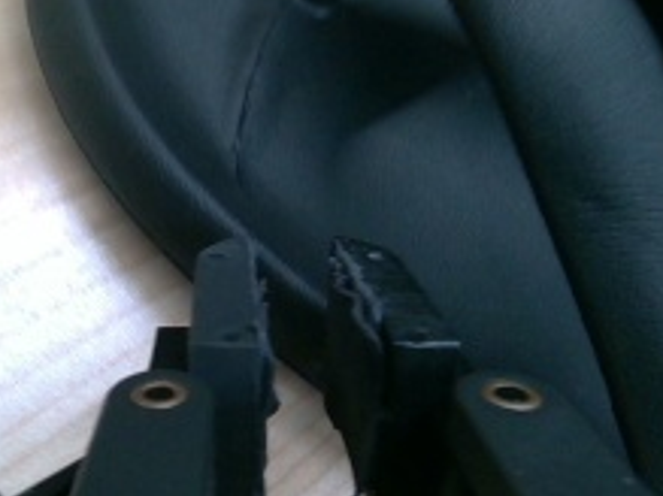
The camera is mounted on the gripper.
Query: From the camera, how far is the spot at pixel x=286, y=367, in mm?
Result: around 122 millimeters
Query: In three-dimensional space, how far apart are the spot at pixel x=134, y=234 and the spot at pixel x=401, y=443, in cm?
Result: around 7.2 centimeters
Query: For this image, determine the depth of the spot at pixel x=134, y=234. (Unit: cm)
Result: around 12.7 centimeters
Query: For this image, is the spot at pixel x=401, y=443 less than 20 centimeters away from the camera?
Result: yep
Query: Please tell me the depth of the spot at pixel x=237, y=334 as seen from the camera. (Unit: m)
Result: around 0.076 meters
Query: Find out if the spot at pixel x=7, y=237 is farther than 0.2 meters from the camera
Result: nope
